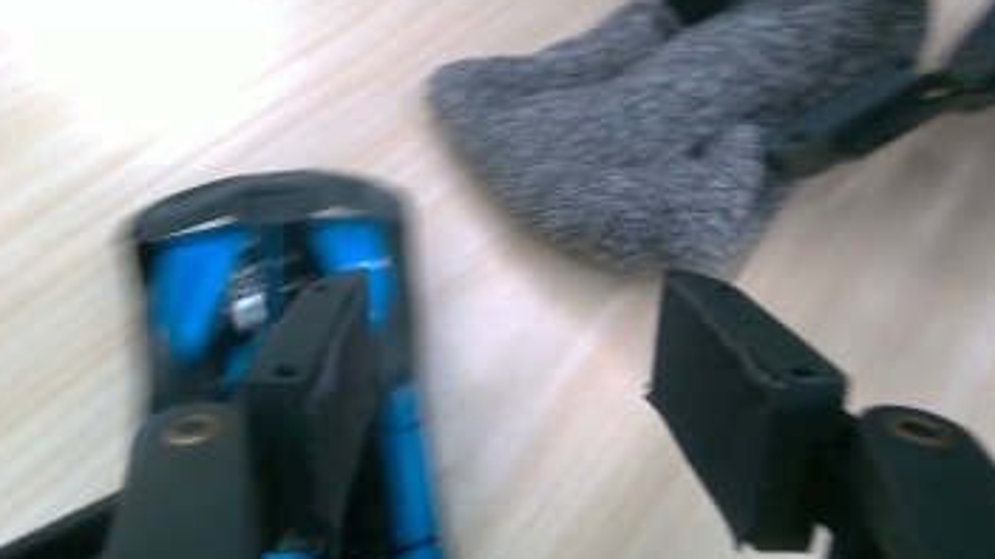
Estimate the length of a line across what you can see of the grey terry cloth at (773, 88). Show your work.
Real size ≈ 13.3 cm
Edges: (502, 205), (921, 25)
Apparent size = sqrt((921 - 502)^2 + (205 - 25)^2) = 456 px
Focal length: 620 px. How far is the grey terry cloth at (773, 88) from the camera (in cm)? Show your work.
Distance = focal length * real size / apparent size = 620 * 13.3 / 456 = 18.1 cm
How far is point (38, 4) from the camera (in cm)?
22.1
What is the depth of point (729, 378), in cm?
7.6
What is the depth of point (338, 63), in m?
0.218
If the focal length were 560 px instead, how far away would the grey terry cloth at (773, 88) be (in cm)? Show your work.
Distance = focal length * real size / apparent size = 560 * 13.3 / 456 = 16.3 cm
